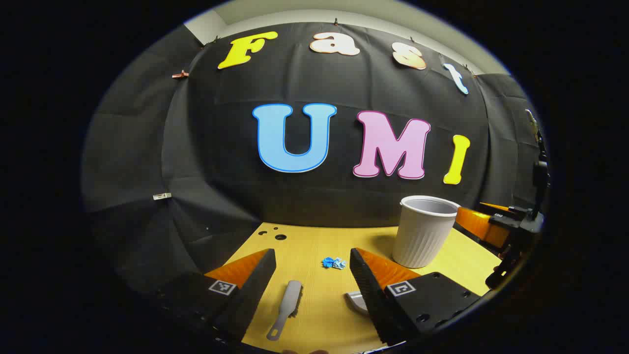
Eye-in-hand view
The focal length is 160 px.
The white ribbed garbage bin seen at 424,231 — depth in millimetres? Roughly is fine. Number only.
362
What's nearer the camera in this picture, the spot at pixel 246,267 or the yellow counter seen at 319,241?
spot at pixel 246,267
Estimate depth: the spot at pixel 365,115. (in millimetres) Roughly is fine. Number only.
564
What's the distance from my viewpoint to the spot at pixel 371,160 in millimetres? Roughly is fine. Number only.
622
